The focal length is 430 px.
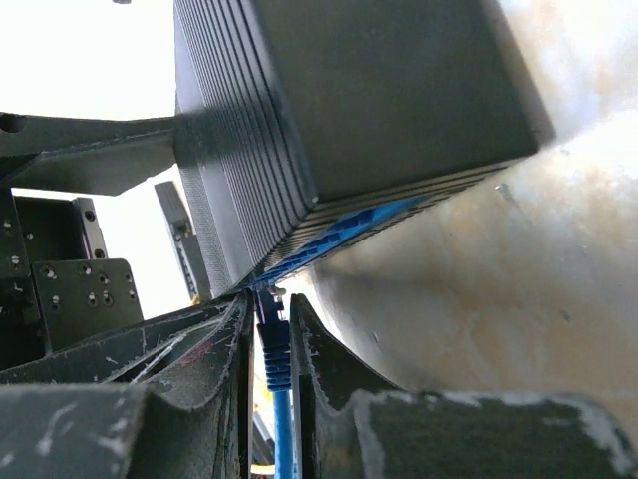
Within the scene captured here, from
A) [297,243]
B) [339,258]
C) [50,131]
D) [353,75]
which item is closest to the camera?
[353,75]

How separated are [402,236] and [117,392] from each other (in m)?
0.07

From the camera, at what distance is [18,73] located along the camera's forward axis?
0.69m

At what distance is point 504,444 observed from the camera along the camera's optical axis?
0.03m

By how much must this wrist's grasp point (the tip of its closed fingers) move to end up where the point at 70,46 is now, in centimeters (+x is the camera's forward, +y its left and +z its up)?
(56.5, 41.7, 35.7)

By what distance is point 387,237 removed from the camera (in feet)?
0.32

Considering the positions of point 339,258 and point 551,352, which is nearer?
point 551,352

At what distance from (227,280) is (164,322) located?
0.101ft

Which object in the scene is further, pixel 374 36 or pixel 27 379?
pixel 27 379

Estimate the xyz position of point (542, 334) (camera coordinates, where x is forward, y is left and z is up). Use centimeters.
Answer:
(6.4, -3.2, -1.4)

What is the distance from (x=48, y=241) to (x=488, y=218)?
7.58 inches

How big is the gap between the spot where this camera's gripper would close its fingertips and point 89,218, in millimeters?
119

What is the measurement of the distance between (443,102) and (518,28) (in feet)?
0.04

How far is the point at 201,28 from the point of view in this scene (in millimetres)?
79

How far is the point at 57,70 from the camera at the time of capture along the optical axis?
0.71m

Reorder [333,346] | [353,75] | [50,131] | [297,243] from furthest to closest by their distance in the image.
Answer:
[50,131], [333,346], [297,243], [353,75]

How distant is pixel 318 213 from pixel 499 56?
0.03m

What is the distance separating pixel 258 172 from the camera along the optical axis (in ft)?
0.22

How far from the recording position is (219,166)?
9.8 centimetres

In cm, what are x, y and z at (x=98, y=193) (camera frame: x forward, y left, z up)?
(19.6, 10.4, 2.2)

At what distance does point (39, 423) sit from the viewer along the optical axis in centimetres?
3.1

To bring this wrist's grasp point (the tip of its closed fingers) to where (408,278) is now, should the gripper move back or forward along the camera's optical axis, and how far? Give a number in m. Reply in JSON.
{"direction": "back", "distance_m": 0.055}

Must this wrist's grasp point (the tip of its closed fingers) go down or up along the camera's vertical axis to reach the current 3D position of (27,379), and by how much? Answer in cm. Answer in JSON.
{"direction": "down", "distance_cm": 2.3}

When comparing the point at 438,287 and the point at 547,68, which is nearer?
the point at 547,68

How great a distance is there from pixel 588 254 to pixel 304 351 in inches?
2.25

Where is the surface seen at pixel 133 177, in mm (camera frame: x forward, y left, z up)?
(192, 86, 29)

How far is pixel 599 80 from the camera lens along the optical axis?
4.6cm
